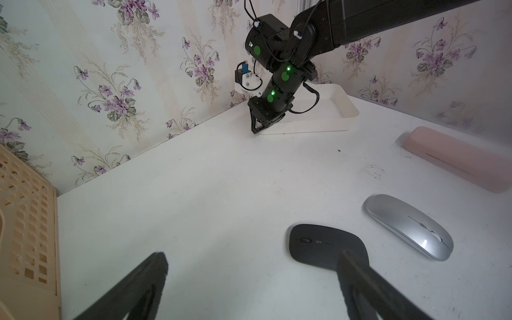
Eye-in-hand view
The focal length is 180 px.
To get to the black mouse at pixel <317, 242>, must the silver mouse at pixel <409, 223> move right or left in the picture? Left.
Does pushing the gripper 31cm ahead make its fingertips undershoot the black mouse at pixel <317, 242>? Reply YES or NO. NO.
